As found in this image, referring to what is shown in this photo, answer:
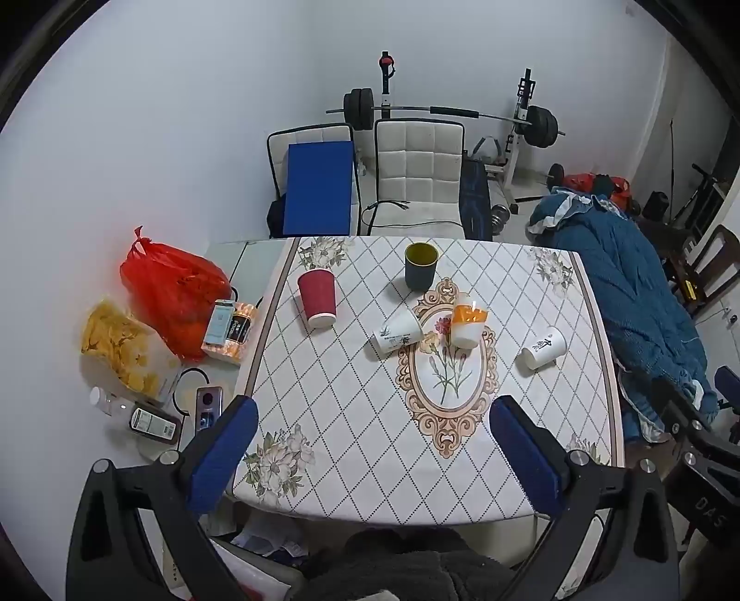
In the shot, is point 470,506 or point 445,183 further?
point 445,183

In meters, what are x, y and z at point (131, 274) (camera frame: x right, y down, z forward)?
(-0.520, -0.086, 0.443)

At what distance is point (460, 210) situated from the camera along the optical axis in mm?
1296

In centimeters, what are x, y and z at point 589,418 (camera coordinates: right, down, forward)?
(48.7, 23.4, 46.4)

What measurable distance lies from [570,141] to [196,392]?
2.992 metres

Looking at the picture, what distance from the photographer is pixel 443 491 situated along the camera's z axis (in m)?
0.433

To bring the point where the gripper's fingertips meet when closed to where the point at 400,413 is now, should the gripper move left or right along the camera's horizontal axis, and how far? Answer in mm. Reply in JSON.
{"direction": "right", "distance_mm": 55}

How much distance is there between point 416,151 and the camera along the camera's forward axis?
112.0cm

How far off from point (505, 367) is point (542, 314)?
7.31 inches

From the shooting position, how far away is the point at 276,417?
0.529m

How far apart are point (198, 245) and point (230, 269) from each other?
0.545ft

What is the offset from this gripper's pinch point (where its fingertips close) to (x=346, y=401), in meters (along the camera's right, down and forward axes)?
(-0.051, 0.139, 0.412)

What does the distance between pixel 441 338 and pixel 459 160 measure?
0.945m

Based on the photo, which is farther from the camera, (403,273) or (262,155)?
(262,155)

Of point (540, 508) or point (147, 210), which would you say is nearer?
point (540, 508)

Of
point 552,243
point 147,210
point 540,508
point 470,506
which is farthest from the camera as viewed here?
point 552,243

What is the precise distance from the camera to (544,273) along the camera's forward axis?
0.676 metres

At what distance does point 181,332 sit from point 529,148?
2.713 metres

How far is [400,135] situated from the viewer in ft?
3.519

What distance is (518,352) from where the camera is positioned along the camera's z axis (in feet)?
1.864

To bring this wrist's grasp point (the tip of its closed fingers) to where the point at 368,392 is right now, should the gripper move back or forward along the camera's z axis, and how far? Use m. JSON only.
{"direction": "forward", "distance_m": 0.420}

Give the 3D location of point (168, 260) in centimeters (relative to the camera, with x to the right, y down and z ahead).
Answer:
(-45.6, -12.0, 50.6)

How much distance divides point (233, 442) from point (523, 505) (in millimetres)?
560

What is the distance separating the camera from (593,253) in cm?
119.9

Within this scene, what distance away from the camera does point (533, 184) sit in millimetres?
2124

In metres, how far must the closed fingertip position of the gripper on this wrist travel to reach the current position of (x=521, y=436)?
0.072

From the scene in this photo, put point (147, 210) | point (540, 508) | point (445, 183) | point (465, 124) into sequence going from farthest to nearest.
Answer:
point (465, 124)
point (445, 183)
point (147, 210)
point (540, 508)
